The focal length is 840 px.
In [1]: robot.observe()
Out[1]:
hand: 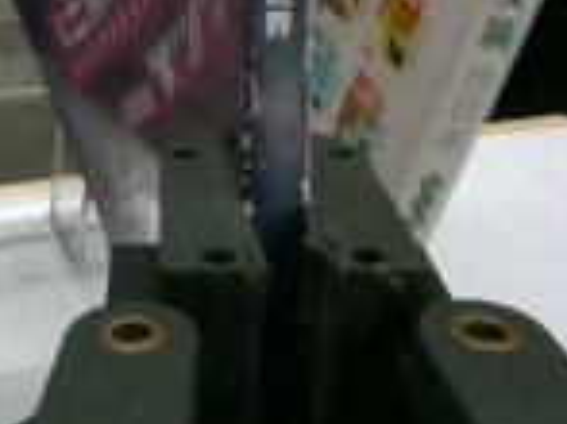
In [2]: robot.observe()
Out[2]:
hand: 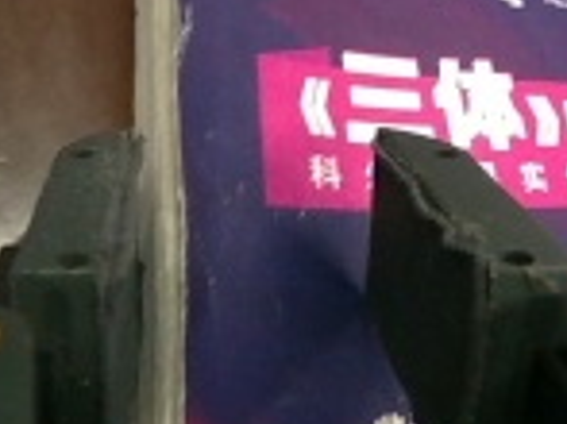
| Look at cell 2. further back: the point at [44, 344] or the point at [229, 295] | the point at [229, 295] |
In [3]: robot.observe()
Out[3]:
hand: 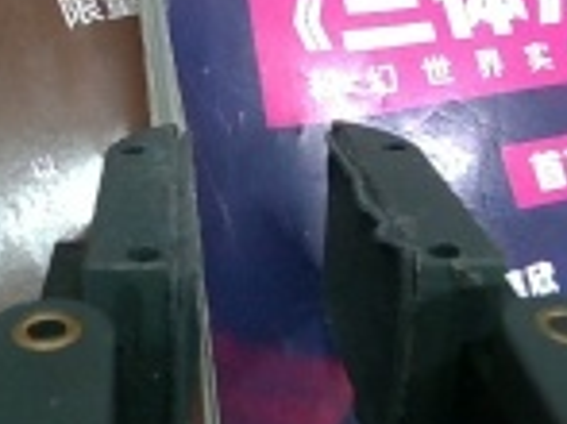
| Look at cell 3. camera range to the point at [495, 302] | 0.074 metres |
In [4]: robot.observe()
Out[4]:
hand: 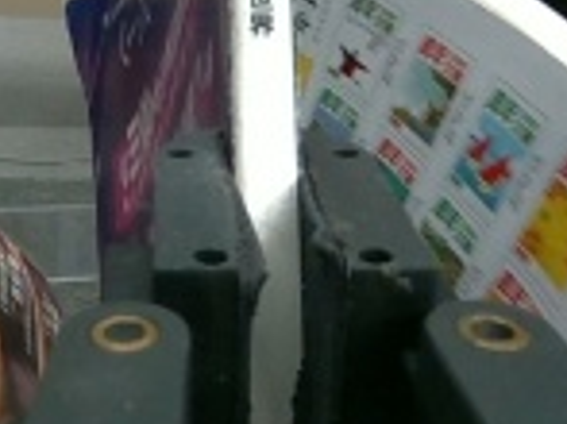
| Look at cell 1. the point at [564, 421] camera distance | 0.065 metres |
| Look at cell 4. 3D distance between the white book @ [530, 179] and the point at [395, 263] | 0.149 metres |
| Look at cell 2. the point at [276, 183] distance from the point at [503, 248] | 0.033 metres |
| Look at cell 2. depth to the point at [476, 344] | 0.073 metres |
